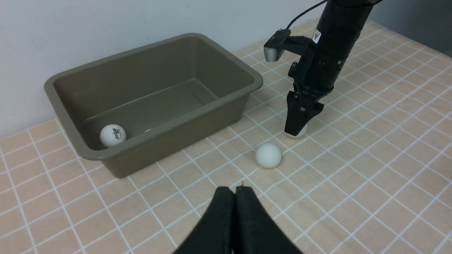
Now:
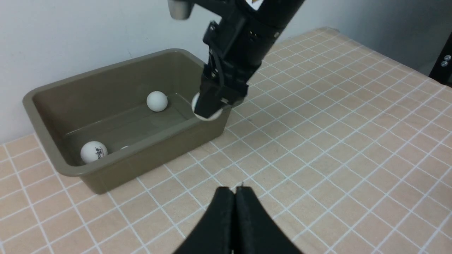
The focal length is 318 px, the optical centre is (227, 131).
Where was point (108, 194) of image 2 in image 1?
[129, 178]
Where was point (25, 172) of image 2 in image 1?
[48, 156]
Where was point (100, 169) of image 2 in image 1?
[121, 154]
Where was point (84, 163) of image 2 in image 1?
[105, 147]
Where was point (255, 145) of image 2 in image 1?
[274, 130]
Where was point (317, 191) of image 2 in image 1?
[337, 176]
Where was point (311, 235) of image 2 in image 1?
[331, 221]
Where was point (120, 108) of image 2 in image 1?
[139, 94]
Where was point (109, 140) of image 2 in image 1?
[129, 125]
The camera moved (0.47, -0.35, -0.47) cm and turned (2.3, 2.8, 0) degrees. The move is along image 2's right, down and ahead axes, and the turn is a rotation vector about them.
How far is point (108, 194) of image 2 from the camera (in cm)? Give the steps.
Same point in image 1: (129, 178)
Lens distortion: small
With the camera's turn undone = (129, 178) rotated by (-2.3, -2.8, 0) degrees = (111, 192)
Shift in x = 111 − 108 = 3 px, too small to triangulate
Estimated depth ≈ 49.0 cm
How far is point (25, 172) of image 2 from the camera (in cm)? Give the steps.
Same point in image 1: (48, 156)
Lens distortion: small
With the camera's turn undone = (48, 156) rotated by (-2.3, -2.8, 0) degrees = (26, 170)
Shift in y = 170 − 172 = -2 px, too small to triangulate
Estimated depth ≈ 51.5 cm
